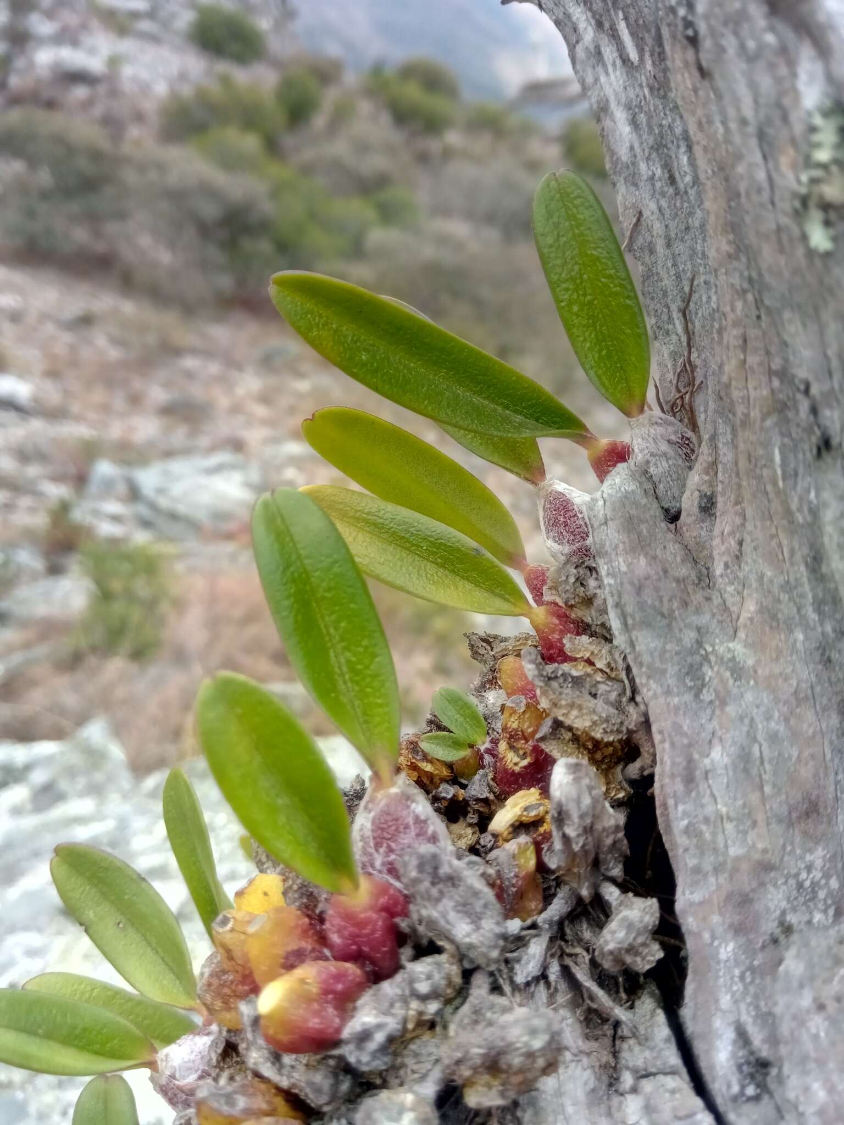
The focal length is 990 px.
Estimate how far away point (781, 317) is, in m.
0.100
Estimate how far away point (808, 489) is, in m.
0.106
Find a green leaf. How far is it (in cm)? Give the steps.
Position in the image: (416, 361)
Edges: (270, 287), (588, 433)
Span in the image = √((588 - 270)² + (433 - 287)²) = 350 px
Real span ≈ 4.8 cm
Depth = focal length · real span / span in the image = 990 · 4.8 / 350 = 13.6 cm
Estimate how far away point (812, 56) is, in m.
0.091
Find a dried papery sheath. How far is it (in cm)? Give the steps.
Position in the image: (584, 828)
Edges: (570, 758), (593, 895)
Span in the image = √((593 - 570)² + (895 - 758)²) = 139 px
Real span ≈ 1.6 cm
Depth = focal length · real span / span in the image = 990 · 1.6 / 139 = 11.4 cm
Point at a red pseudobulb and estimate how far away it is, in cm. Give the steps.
Position in the image: (310, 1006)
Edges: (265, 1039), (361, 969)
Span in the image = √((361 - 265)² + (1039 - 969)²) = 119 px
Real span ≈ 1.3 cm
Depth = focal length · real span / span in the image = 990 · 1.3 / 119 = 10.8 cm
